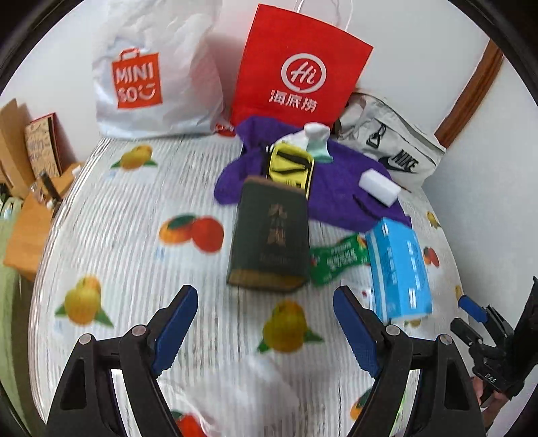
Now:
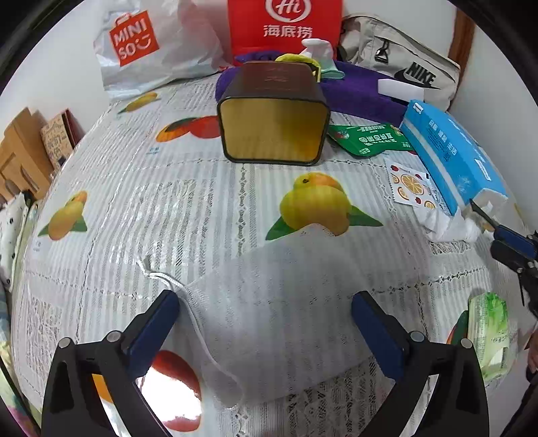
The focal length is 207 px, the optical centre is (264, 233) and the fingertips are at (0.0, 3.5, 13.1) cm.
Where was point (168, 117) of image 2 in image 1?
[167, 204]
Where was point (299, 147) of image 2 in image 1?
[280, 278]
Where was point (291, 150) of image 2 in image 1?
[274, 281]
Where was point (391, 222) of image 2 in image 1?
[331, 337]
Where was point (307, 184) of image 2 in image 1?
[281, 311]
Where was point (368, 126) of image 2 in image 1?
[338, 246]
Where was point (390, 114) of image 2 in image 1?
[361, 225]
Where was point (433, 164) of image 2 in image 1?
[378, 282]
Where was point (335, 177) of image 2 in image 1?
[301, 303]
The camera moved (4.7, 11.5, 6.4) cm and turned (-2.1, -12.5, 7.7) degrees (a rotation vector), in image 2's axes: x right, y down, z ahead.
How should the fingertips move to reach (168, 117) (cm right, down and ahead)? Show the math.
Same point in image 1: (167, 204)
Lens distortion: too large to triangulate
Estimated depth ≈ 21.7 cm
Right of the camera ≈ -12.6 cm
Down from the camera ≈ -15.1 cm
From the fingertips = (right, down, depth) − fingertips = (-12.6, -15.1, 21.7) − (0.0, 3.5, 13.1) = (-12.6, -18.6, 8.6) cm
Between the fingers? no
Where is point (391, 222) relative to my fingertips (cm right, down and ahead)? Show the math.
Same point in image 1: (331, 337)
Lens distortion: too large to triangulate
Estimated depth ≈ 14.0 cm
Right of the camera ≈ 9.9 cm
Down from the camera ≈ -0.9 cm
From the fingertips = (right, down, depth) − fingertips = (9.9, -0.9, 14.0) − (0.0, 3.5, 13.1) = (9.9, -4.4, 0.9) cm
Between the fingers? no
